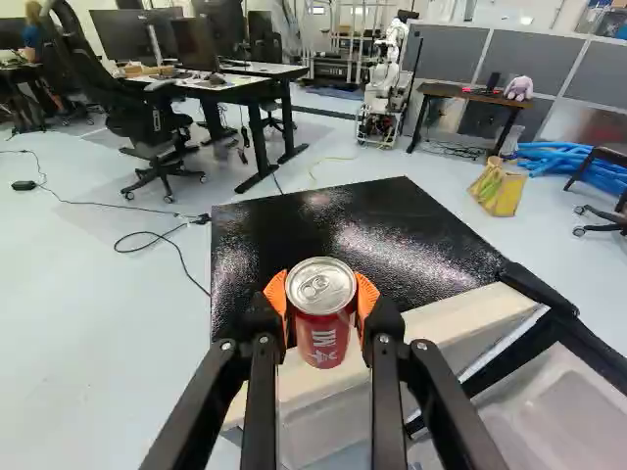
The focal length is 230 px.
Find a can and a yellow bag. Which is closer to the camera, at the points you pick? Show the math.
Can: pixel (320, 284), depth: about 18.3 cm
Yellow bag: pixel (497, 190), depth: about 183.7 cm
Comparison: 18.3 < 183.7
Closer to the camera: can
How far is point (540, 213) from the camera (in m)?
1.936
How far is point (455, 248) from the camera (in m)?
0.405
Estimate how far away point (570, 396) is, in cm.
31.1
